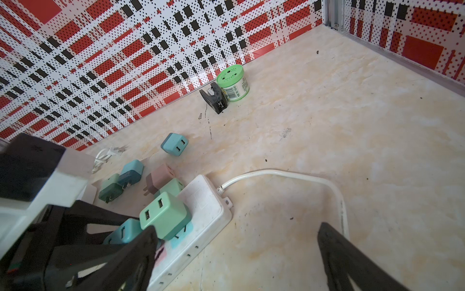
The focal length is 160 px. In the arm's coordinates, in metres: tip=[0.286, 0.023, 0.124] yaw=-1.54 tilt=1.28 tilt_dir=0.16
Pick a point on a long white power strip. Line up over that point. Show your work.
Long white power strip: at (209, 207)
Where the gripper would land: (278, 270)
Gap right in the picture ≈ -0.071 m
Gap up in the picture ≈ 0.063 m
Picture right, in the arm's axes = (cos(yaw), sin(yaw)) = (cos(-1.54), sin(-1.54)) = (0.031, -1.000)
Picture up, in the arm's axes = (-sin(yaw), cos(yaw)) = (1.000, 0.031)
Move = gap right × picture right + gap up × picture up = -0.071 × (0.031, -1.000) + 0.063 × (1.000, 0.031) = (0.061, 0.073) m
Target = tip + move = (0.286, 0.023) + (0.061, 0.073) = (0.347, 0.096) m
Length of the move = √(0.061² + 0.073²) = 0.095 m
Lined up to begin with (within 0.02 m)? 0.095 ≥ 0.02, so no
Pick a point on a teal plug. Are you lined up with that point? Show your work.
Teal plug: at (133, 169)
Where the gripper would land: (278, 270)
Gap right in the picture ≈ -0.277 m
Gap up in the picture ≈ 0.184 m
Picture right, in the arm's axes = (cos(yaw), sin(yaw)) = (cos(-1.54), sin(-1.54)) = (0.031, -1.000)
Picture up, in the arm's axes = (-sin(yaw), cos(yaw)) = (1.000, 0.031)
Move = gap right × picture right + gap up × picture up = -0.277 × (0.031, -1.000) + 0.184 × (1.000, 0.031) = (0.175, 0.283) m
Target = tip + move = (0.286, 0.023) + (0.175, 0.283) = (0.461, 0.306) m
Length of the move = √(0.175² + 0.283²) = 0.333 m
Lined up (within 0.02 m)? 0.333 ≥ 0.02, so no
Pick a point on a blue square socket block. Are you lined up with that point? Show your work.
Blue square socket block: at (175, 142)
Where the gripper would land: (278, 270)
Gap right in the picture ≈ -0.172 m
Gap up in the picture ≈ 0.215 m
Picture right, in the arm's axes = (cos(yaw), sin(yaw)) = (cos(-1.54), sin(-1.54)) = (0.031, -1.000)
Picture up, in the arm's axes = (-sin(yaw), cos(yaw)) = (1.000, 0.031)
Move = gap right × picture right + gap up × picture up = -0.172 × (0.031, -1.000) + 0.215 × (1.000, 0.031) = (0.210, 0.179) m
Target = tip + move = (0.286, 0.023) + (0.210, 0.179) = (0.496, 0.202) m
Length of the move = √(0.210² + 0.179²) = 0.276 m
Lined up (within 0.02 m)? 0.276 ≥ 0.02, so no
